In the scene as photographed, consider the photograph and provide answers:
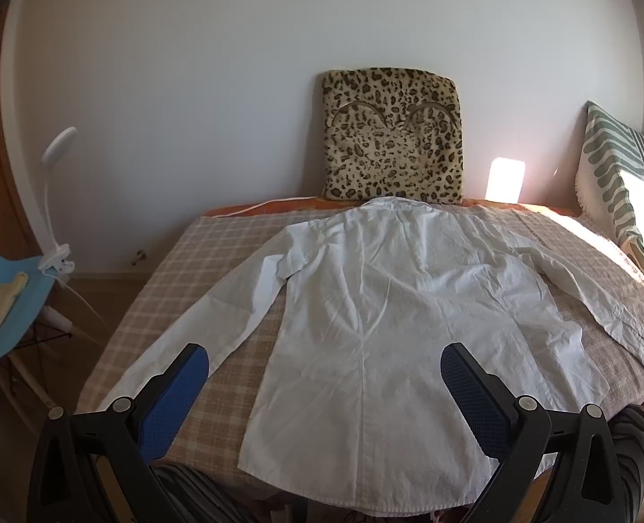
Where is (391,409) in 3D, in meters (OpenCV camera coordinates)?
(0.077, 0.165, 0.267)

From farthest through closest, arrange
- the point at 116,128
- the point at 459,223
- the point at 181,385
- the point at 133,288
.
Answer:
1. the point at 133,288
2. the point at 116,128
3. the point at 459,223
4. the point at 181,385

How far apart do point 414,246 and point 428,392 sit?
297 millimetres

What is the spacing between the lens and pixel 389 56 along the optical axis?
1.936 feet

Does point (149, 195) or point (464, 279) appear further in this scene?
point (149, 195)

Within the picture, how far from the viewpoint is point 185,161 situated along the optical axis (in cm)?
81.1

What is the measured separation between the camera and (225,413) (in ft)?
0.91

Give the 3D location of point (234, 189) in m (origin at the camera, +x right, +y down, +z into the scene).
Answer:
(-0.292, -0.241, 0.864)

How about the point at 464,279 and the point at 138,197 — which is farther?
the point at 138,197

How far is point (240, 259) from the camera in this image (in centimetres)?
53.4

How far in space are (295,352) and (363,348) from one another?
8.7cm

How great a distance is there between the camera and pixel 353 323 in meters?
0.37

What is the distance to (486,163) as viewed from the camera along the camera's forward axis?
743 millimetres

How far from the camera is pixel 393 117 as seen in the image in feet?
2.13

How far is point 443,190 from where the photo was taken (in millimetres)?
678

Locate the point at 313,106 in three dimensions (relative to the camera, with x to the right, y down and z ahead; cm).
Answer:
(-2.5, -44.4, 69.9)

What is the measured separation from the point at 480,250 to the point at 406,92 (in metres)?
0.46

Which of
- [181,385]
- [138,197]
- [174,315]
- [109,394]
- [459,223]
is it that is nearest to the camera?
[181,385]

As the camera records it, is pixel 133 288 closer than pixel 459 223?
No

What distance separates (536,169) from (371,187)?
0.65m

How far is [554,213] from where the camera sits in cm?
64.1

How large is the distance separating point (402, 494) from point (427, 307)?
26.0cm
